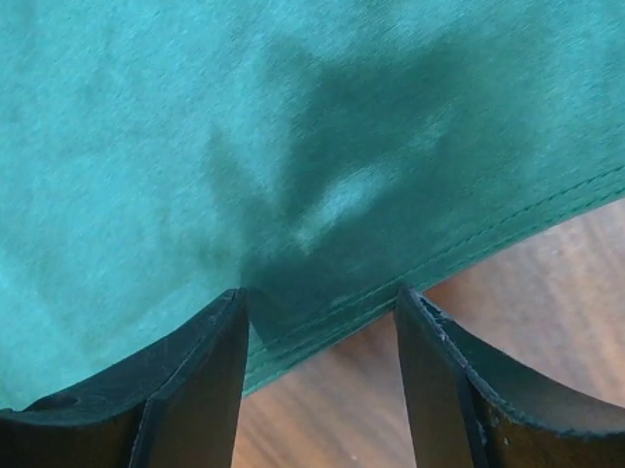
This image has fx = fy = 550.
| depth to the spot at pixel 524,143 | 13.2 cm |
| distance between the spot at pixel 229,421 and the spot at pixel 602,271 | 10.1 cm |
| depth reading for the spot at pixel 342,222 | 14.5 cm |
